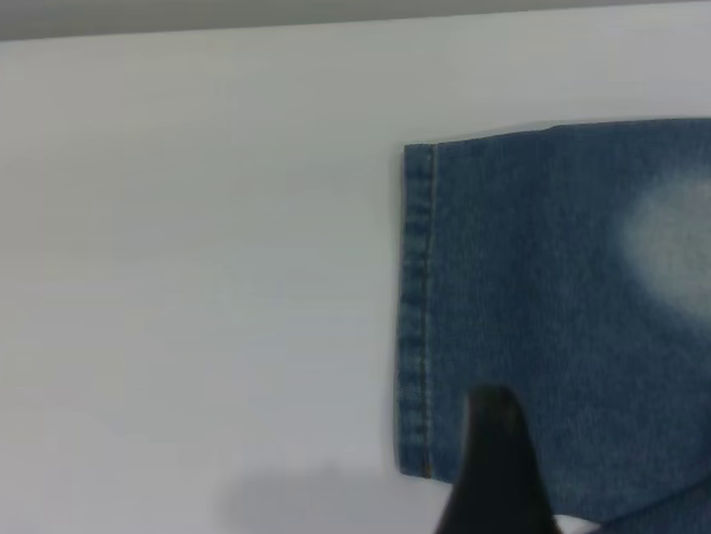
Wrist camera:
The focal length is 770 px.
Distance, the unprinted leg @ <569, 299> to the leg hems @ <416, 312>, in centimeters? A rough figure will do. 8 centimeters.
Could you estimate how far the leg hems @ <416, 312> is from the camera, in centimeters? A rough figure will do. 42 centimeters.
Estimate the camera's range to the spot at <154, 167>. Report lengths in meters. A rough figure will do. 0.45 meters.
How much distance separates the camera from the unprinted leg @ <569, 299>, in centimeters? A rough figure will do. 41 centimeters.
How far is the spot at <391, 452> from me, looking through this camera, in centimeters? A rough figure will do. 39 centimeters.
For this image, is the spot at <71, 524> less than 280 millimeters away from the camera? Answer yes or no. No.
